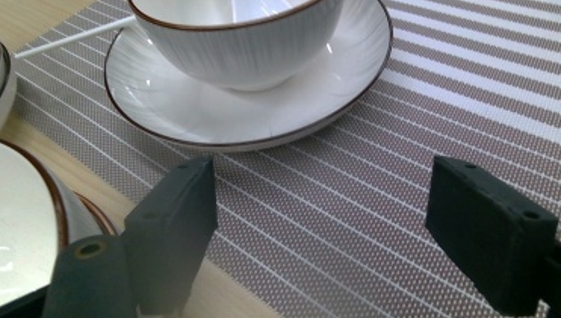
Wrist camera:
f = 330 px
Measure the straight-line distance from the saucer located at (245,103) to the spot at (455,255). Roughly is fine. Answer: ~153 mm.
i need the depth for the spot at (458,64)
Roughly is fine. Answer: ~215 mm.
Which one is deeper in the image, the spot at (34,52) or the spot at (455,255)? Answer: The spot at (34,52).
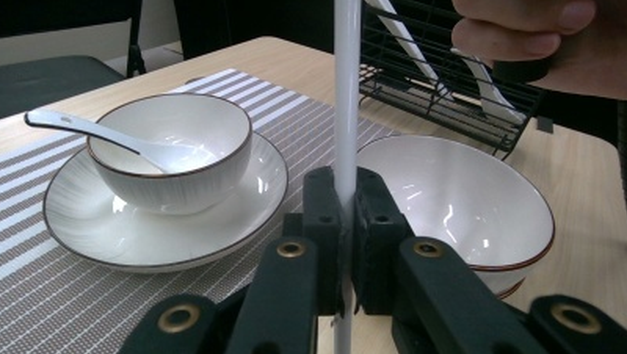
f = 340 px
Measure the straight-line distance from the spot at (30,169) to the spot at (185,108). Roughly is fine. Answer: ~158 mm.
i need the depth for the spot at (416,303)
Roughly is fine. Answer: ~66 mm.
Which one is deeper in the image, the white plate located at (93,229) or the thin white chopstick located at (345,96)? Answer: The white plate.
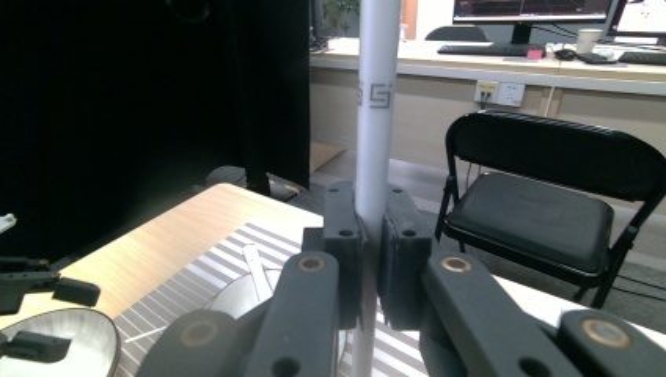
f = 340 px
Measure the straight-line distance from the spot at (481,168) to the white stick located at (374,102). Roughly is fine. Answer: ~1626 mm.
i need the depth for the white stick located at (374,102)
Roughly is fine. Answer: ~74 mm.
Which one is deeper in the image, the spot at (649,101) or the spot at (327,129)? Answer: The spot at (327,129).
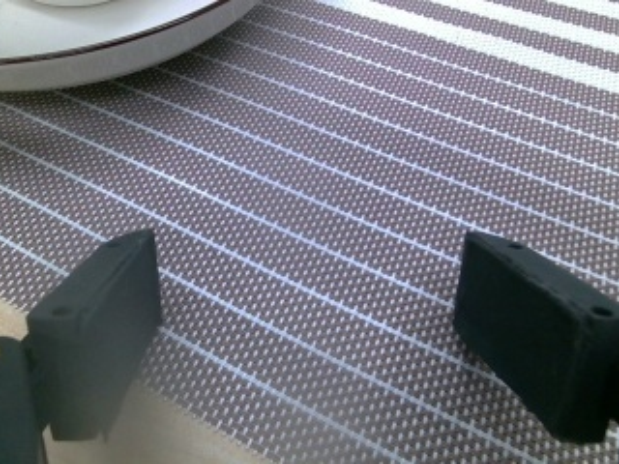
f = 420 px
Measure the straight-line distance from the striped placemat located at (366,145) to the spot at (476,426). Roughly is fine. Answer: ~82 mm.
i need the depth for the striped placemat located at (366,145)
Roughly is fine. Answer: ~134 mm.
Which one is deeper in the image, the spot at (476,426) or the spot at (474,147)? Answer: The spot at (474,147).
